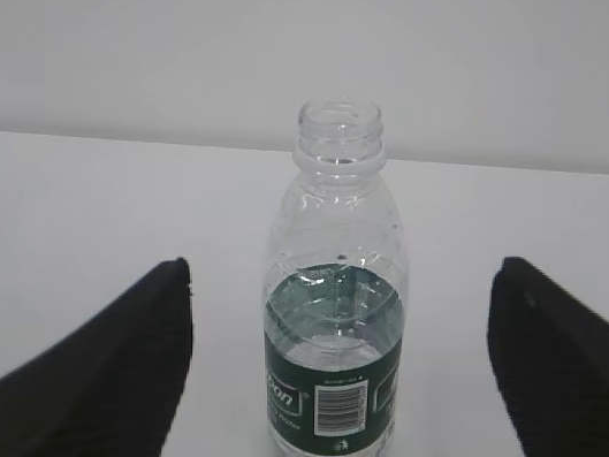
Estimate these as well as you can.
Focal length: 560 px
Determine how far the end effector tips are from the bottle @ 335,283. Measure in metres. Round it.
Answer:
0.09 m
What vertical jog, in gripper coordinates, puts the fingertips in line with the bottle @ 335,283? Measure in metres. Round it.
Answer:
down 0.06 m
